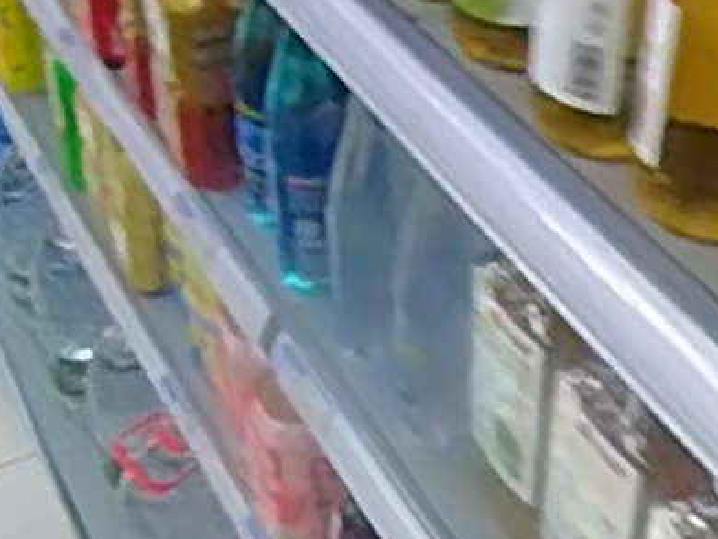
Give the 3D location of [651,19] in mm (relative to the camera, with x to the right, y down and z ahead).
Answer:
(95, -81, 436)

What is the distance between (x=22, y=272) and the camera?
179.0 cm

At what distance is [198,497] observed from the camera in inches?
52.19

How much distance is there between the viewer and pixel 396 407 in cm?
79.5

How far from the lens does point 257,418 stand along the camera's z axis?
3.387 ft

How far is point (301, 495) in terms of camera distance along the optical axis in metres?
1.035

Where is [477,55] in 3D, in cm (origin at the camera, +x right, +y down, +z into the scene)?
(4.9, -8.8, 55.9)

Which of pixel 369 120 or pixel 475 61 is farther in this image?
pixel 369 120

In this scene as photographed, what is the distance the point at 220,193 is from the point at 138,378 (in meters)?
0.628

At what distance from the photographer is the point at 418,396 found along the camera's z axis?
2.531 feet

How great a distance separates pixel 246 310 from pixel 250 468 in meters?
0.182

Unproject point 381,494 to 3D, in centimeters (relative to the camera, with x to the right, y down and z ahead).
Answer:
(1.4, 13.4, 83.5)

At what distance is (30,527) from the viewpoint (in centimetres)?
178.1

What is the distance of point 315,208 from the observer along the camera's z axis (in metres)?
0.822

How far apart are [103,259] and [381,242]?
652 mm

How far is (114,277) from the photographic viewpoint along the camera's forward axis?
1.357 metres

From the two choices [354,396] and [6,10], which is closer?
[354,396]

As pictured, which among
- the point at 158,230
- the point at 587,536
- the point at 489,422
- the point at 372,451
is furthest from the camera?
the point at 158,230

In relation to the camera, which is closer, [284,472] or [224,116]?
[224,116]

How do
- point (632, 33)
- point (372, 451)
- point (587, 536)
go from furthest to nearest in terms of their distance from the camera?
point (372, 451) → point (587, 536) → point (632, 33)

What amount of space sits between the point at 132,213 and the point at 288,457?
357mm

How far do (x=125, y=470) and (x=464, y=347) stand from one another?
0.748 m

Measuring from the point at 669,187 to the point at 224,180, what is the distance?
0.526 meters
